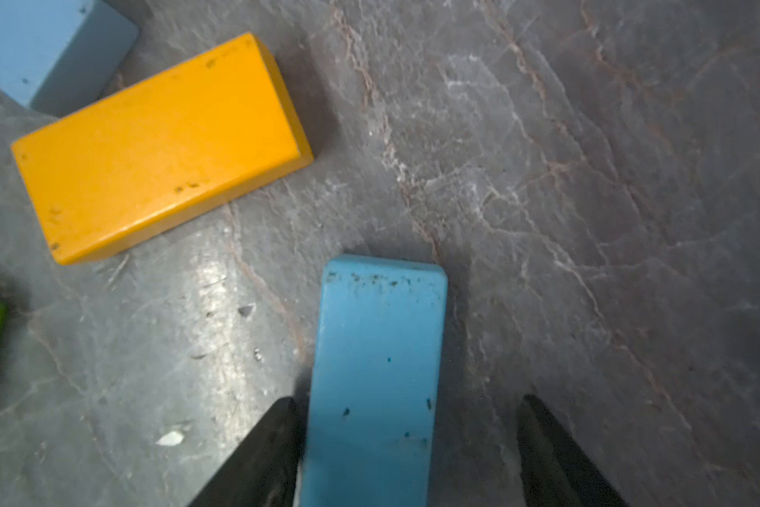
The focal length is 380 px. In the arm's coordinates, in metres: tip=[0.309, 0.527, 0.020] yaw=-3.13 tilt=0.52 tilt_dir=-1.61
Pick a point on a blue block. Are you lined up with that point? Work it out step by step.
Blue block: at (374, 354)
Where the gripper would land: (410, 428)
Gap right in the picture ~ -0.009 m
Gap up in the picture ~ 0.020 m
Picture right, in the arm's axes = (cos(yaw), sin(yaw)) = (cos(-3.13), sin(-3.13)) = (-1.000, -0.012)
Picture up, in the arm's axes = (-sin(yaw), cos(yaw)) = (0.012, -1.000)
Move = gap right * picture right + gap up * picture up = -0.009 * (-1.000, -0.012) + 0.020 * (0.012, -1.000) = (0.009, -0.020) m
Target = tip + move = (0.309, 0.527) + (0.009, -0.020) = (0.318, 0.507) m
Distance to move = sqrt(0.009**2 + (-0.020)**2) = 0.022 m
Lined up (within 0.02 m)? 0.022 >= 0.02, so no
